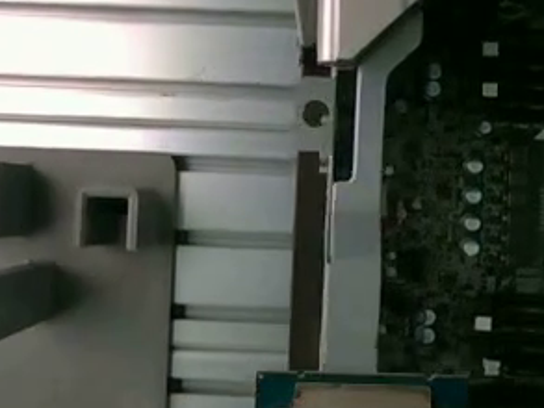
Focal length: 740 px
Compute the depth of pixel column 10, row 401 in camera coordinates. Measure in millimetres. 400 mm.
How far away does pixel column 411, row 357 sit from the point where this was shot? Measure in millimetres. 372 mm.
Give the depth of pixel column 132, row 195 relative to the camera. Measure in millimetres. 356 mm.
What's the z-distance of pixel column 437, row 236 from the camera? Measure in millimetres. 371 mm.
